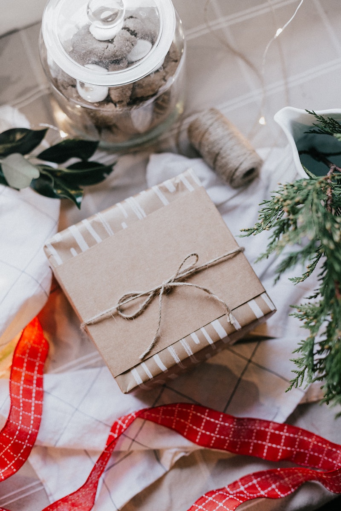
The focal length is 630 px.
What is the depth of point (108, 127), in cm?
66.6
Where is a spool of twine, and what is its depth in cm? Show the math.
Location: (224, 148)
Edges: (197, 117), (252, 179)
Apparent span = √((252 − 197)² + (179 − 117)²) = 83 px
True span ≈ 9.0 cm
Depth = focal length × true span / apparent span = 630 × 9.0 / 83 = 68.3 cm
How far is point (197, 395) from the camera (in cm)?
68.6
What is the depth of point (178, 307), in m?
0.596
